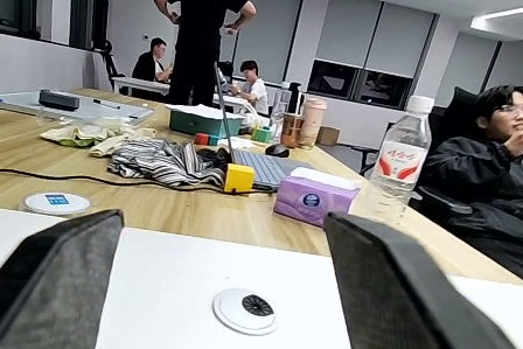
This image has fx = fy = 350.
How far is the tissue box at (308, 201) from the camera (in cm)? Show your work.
True span ≈ 11.2 cm
Opposite edges: (277, 196), (348, 209)
Span in pixels = √((348 − 277)² + (209 − 196)²) = 72 px
Depth = focal length × true span / span in pixels = 350 × 11.2 / 72 = 54.4 cm
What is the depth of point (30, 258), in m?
0.07
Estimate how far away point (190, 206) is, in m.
0.53
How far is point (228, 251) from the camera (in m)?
0.39
